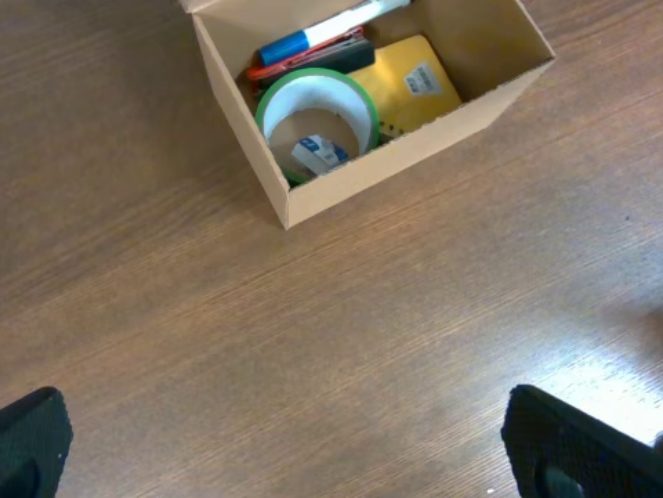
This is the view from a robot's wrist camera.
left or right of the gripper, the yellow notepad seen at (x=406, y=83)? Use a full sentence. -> With respect to the fingers, the yellow notepad seen at (x=406, y=83) is located on the right.
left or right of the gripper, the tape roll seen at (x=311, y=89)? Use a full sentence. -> With respect to the fingers, the tape roll seen at (x=311, y=89) is located on the right.
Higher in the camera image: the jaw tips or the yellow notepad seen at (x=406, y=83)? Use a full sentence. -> The yellow notepad seen at (x=406, y=83) is higher in the camera image.
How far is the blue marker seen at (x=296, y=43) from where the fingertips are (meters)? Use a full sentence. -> The Euclidean distance from the gripper fingertips to the blue marker seen at (x=296, y=43) is 0.316 meters.
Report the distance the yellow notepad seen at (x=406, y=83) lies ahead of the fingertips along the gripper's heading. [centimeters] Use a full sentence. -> The yellow notepad seen at (x=406, y=83) lies ahead of the gripper tips, along the gripper axis, by 31.2 centimeters.
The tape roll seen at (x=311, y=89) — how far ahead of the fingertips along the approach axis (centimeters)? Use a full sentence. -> Along the gripper's pointing direction, the tape roll seen at (x=311, y=89) lies ahead of the fingertips by 29.3 centimeters.
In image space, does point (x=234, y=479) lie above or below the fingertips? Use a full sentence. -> Point (x=234, y=479) appears below the fingertips in the shot.
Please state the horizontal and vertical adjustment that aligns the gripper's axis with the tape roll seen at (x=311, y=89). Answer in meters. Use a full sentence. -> In gripper coordinates, pointing the fingers straight at the tape roll seen at (x=311, y=89) calls for a shift of 0.015 meters to the right and 0.032 meters up.
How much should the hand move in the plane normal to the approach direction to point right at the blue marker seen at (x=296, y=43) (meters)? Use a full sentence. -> The in-plane displacement from the gripper axis to the blue marker seen at (x=296, y=43) amounts to 0.003 meters to the right and 0.063 meters up.
